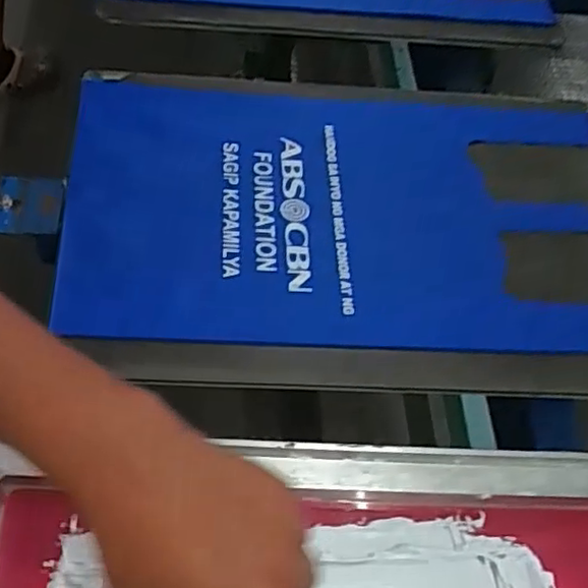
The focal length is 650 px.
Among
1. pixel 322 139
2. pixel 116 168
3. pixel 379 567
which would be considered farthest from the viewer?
pixel 322 139

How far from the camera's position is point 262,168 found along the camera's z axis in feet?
2.36

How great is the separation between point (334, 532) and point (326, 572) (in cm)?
3.3

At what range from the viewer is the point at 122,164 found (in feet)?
2.25

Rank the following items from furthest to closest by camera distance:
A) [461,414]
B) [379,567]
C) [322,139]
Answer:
[322,139]
[461,414]
[379,567]

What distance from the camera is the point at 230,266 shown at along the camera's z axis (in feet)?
2.10

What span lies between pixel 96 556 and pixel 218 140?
45.2cm

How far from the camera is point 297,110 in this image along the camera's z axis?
0.77 m

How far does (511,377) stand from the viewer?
618mm

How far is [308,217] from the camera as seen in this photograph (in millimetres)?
690

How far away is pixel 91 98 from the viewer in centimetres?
73.5

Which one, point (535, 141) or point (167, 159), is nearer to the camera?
point (167, 159)

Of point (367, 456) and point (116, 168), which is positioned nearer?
point (367, 456)

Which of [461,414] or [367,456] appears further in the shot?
[461,414]

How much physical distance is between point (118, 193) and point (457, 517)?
1.443ft

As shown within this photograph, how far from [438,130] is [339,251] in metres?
0.22

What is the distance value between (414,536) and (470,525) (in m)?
0.05

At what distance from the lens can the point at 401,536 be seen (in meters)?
0.51

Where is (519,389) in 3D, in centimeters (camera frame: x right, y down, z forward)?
(20.3, 8.8, 61.6)

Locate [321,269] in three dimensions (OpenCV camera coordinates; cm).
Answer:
(2.6, -2.3, 65.4)

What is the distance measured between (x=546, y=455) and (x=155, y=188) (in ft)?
1.45

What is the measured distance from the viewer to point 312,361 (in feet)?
1.96

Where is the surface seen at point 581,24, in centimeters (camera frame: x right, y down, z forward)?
(81.4, -76.3, 209.1)
